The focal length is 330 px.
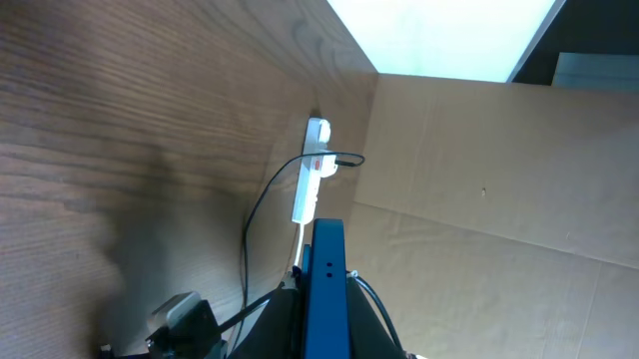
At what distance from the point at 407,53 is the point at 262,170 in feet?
1.689

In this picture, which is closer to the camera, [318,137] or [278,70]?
[278,70]

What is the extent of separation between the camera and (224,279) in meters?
0.467

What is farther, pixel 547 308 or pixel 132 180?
pixel 547 308

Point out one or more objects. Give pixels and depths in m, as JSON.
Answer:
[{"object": "brown cardboard wall", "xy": [499, 200], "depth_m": 0.875}]

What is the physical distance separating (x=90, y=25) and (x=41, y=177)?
0.381 feet

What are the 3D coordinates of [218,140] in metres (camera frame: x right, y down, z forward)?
(-0.127, -0.049, 0.395)

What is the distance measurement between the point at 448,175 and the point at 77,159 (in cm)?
87.3

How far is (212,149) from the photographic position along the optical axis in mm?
387

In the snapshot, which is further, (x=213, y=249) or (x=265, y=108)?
(x=265, y=108)

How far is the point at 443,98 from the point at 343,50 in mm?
378

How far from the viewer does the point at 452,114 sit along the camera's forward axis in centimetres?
92.1

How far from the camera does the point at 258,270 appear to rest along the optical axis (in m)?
0.554

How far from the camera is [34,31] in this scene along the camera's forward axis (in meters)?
0.209

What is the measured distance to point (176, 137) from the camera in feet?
1.094

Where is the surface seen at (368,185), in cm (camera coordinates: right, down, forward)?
(14.6, 1.9, 101.7)

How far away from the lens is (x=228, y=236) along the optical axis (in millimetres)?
454

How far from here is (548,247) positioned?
0.831 m
